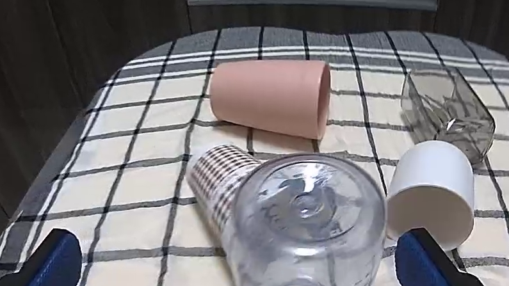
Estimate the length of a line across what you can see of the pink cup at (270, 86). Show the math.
Actual span ~ 6.9 cm
Edges: (264, 131), (274, 59)
Span in the image = sqrt((274 - 264)**2 + (131 - 59)**2) = 73 px
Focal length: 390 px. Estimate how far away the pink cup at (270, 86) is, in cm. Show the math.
Distance from the camera = focal length * actual span / span in the image = 390 * 6.9 / 73 = 36.9 cm
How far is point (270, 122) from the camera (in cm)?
36.2
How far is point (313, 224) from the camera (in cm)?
14.7
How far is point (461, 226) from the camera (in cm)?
23.4
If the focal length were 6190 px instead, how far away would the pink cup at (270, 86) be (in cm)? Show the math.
Distance from the camera = focal length * actual span / span in the image = 6190 * 6.9 / 73 = 585.1 cm
